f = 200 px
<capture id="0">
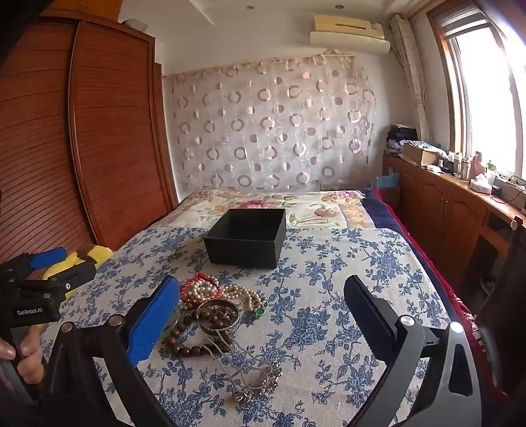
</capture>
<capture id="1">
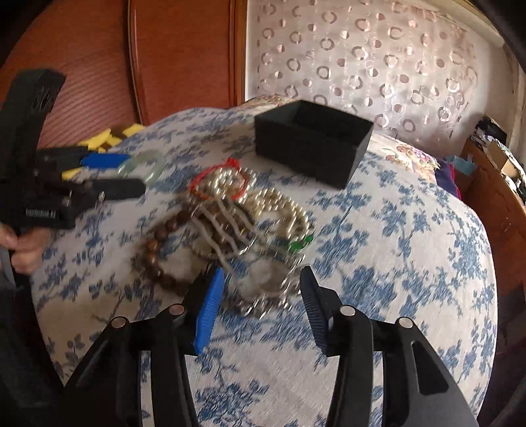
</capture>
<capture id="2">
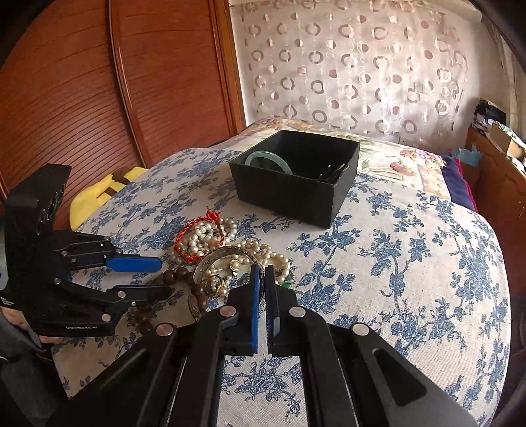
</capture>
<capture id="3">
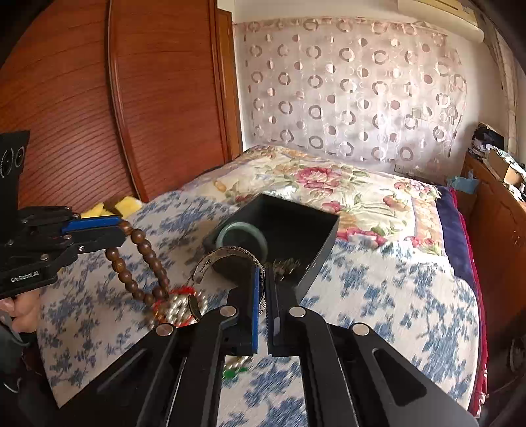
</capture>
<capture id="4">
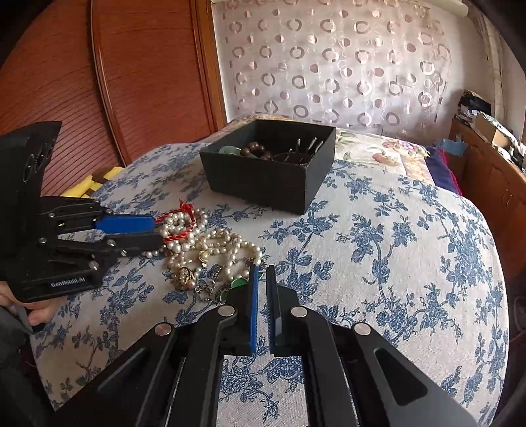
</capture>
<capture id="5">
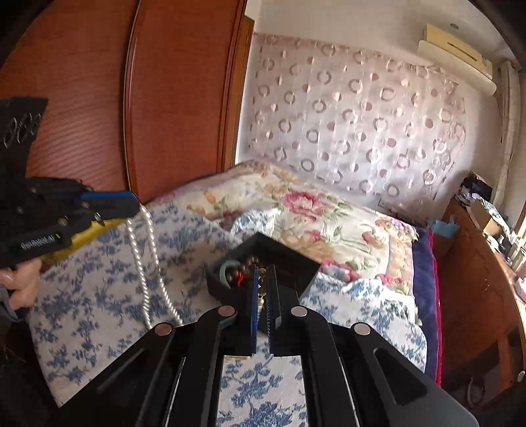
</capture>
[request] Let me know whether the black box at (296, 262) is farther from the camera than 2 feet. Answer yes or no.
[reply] no
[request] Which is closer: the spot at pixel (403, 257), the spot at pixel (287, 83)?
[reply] the spot at pixel (403, 257)
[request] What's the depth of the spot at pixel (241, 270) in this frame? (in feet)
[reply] 1.0 feet
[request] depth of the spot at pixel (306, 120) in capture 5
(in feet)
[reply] 6.1 feet
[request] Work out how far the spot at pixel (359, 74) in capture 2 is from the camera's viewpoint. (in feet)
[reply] 4.4 feet
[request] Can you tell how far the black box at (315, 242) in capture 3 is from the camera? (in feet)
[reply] 0.9 feet
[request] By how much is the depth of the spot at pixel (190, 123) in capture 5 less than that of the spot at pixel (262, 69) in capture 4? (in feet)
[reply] 2.1 feet
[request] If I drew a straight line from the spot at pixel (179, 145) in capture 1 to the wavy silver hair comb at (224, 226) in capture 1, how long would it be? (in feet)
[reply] 0.7 feet
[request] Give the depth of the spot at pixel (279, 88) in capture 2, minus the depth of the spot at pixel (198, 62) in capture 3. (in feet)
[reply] 3.1 feet
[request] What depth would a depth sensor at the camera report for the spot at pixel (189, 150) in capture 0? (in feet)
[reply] 7.2 feet
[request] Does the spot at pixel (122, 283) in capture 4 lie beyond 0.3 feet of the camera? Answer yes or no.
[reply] yes
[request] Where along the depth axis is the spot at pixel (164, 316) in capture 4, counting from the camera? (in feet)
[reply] 0.4 feet
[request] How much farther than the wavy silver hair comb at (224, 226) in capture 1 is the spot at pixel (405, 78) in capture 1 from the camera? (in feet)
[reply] 3.2 feet
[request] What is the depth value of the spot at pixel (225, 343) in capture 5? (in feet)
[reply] 0.2 feet
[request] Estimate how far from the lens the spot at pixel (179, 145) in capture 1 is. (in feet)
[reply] 0.9 feet
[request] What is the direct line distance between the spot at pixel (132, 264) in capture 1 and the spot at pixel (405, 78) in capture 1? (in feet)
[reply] 7.2 feet
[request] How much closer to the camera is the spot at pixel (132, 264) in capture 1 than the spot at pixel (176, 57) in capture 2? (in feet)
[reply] 2.0 feet
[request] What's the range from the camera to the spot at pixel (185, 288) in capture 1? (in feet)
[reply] 0.5 feet
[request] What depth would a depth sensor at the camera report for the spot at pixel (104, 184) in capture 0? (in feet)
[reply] 2.7 feet
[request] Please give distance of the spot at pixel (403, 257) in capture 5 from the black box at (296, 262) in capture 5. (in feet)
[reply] 3.0 feet
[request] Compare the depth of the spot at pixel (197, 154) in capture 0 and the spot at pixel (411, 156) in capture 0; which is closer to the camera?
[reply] the spot at pixel (411, 156) in capture 0
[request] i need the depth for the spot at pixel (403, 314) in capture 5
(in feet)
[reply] 1.9 feet
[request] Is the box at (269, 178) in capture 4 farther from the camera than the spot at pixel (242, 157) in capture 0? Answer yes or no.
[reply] no
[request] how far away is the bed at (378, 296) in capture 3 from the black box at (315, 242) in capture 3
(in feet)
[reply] 0.4 feet
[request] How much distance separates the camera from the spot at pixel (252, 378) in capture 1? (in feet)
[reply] 0.3 feet
